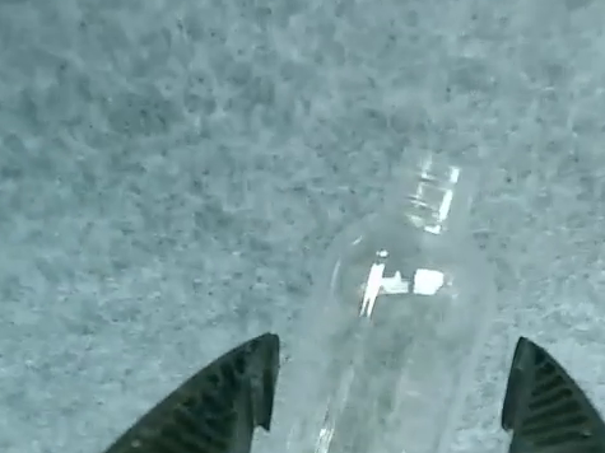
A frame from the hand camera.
Q1. Estimate the camera's range to the spot at pixel column 284, row 120. Use centimetres. Answer in JSON.
A1. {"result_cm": 14.1}

Q2. So how far away from us is the spot at pixel column 108, row 252 in this picture, in centimetres? Answer in JSON.
A2. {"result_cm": 14.9}

Q3. Estimate the real-world distance between the spot at pixel column 284, row 120 and the spot at pixel column 313, row 138. Use centimetres. Answer in JSON.
A3. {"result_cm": 0.8}

Q4. Let me check the distance from the spot at pixel column 390, row 275 to the spot at pixel column 544, row 17. Use centimetres. Answer in JSON.
A4. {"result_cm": 7.3}

Q5. Depth to the spot at pixel column 313, row 138, please. Use centimetres. Answer in JSON.
A5. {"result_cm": 14.2}

Q6. Checking: how far is the spot at pixel column 544, row 17 from my camera right now, in centimetres? Answer in JSON.
A6. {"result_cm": 13.7}

Q7. What's the range from the camera to the spot at pixel column 485, row 339, in centimetres? Answer in JSON.
A7. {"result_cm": 15.4}

Q8. Not the pixel distance, the real one: how far is the spot at pixel column 144, row 276 from the spot at pixel column 108, row 252, in centimetres? Answer in JSON.
A8. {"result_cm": 1.1}

